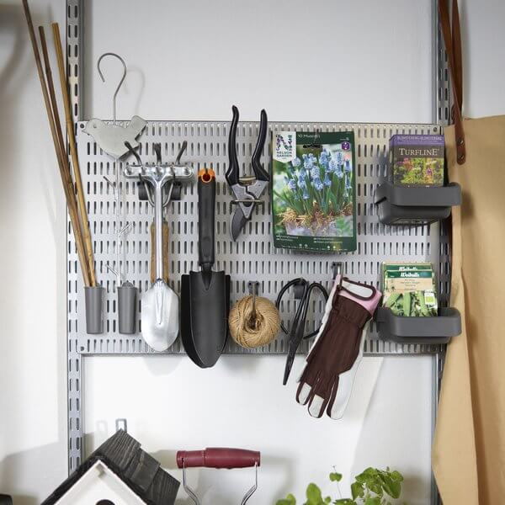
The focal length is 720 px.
the wooden stake seen at (74, 154), width
(Unit: centimeters) 0.8
Jaw opening for the black trowel seen at (204, 288), in centimeters? 7.6
Work out how far the leather gardening glove seen at (337, 346) is from the camera's viewpoint. (Unit: centimeters) 114.9
need width of the hyacinth seed packet seen at (314, 191)
(Unit: centimeters) 13.5
Which object, the leather gardening glove seen at (337, 346) or the black trowel seen at (204, 288), has the longer longest side? black trowel
